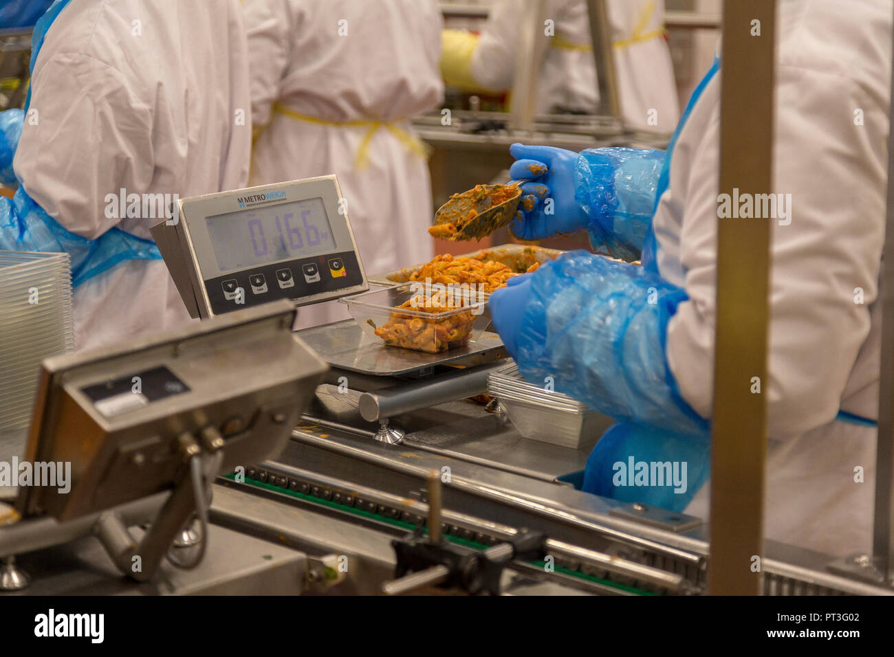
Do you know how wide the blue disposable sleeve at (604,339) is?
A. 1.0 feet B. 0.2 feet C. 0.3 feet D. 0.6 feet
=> D
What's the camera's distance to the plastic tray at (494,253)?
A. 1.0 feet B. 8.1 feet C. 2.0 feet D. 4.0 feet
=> B
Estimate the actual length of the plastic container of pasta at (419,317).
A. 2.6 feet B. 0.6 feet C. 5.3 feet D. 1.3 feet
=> B
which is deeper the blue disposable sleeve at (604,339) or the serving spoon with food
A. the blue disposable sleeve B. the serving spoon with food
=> B
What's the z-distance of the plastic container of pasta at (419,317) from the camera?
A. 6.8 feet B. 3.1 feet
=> A
